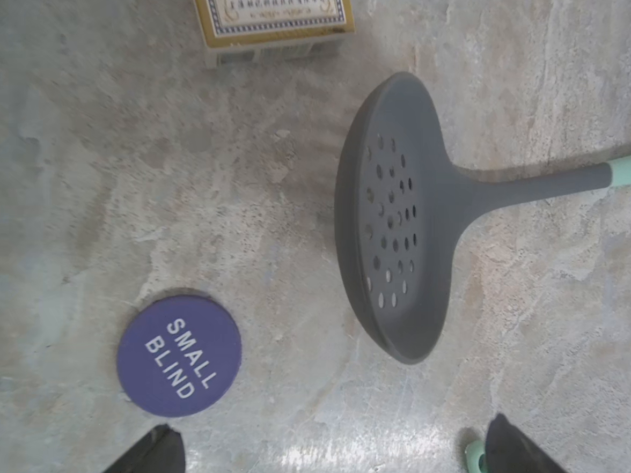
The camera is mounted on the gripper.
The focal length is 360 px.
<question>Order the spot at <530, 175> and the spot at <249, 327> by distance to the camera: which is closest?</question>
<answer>Looks like the spot at <249, 327>.</answer>
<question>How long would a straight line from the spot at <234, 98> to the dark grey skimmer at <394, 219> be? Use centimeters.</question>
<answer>Best guess: 8.1 centimeters.</answer>
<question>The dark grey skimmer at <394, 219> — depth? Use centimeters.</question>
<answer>About 13.8 centimeters.</answer>
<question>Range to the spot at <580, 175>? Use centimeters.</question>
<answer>That's 20.1 centimeters.</answer>
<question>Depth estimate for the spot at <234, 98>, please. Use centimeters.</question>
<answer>I'd say 15.1 centimeters.</answer>
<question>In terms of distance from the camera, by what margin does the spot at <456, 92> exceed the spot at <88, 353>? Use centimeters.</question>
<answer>Around 3.7 centimeters deeper.</answer>
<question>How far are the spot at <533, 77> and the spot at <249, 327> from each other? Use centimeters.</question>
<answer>19.8 centimeters or so.</answer>
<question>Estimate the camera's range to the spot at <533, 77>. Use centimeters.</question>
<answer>That's 19.6 centimeters.</answer>
